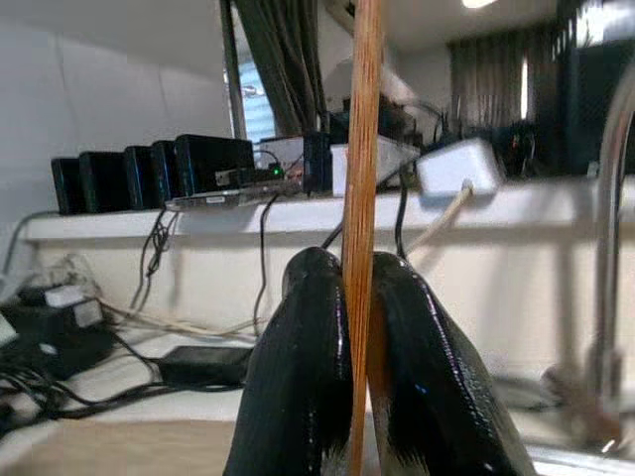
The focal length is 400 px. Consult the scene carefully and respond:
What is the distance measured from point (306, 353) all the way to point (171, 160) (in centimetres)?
65.3

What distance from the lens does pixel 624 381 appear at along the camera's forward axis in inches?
14.92

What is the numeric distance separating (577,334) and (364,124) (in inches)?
16.53

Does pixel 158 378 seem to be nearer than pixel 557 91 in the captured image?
No

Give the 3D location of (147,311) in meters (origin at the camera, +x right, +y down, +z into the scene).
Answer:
(-0.270, 0.128, 0.633)

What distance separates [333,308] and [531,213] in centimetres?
36.6

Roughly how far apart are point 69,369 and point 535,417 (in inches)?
24.31

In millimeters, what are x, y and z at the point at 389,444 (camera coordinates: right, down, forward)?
(12, 36, 66)

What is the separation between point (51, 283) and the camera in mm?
704

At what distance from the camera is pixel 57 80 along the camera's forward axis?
826mm

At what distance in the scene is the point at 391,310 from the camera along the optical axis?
70mm

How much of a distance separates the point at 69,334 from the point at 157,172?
28.7 cm

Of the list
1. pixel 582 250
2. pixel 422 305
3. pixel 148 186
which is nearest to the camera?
pixel 422 305

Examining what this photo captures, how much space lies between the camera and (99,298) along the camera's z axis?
67.0 cm

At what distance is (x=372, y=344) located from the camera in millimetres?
76

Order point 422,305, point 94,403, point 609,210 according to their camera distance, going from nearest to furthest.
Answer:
point 422,305 → point 609,210 → point 94,403

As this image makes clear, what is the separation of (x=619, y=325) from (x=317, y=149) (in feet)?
1.275

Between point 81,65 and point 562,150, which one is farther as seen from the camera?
point 81,65

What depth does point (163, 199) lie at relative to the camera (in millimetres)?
664

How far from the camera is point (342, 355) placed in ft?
0.202

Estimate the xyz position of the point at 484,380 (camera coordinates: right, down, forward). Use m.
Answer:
(0.026, 0.023, 0.061)

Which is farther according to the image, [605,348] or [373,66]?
[605,348]

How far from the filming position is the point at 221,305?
564 millimetres
